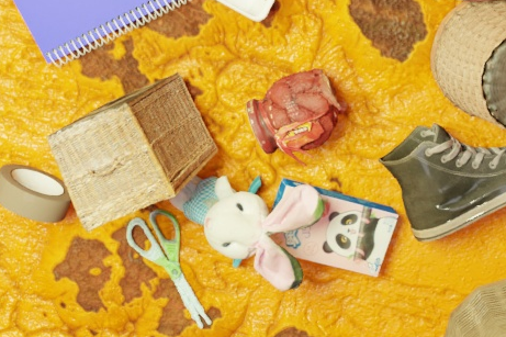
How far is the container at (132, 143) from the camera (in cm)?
115.5
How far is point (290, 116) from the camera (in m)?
1.153
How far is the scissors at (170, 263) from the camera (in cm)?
128.4
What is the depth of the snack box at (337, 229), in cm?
125.2
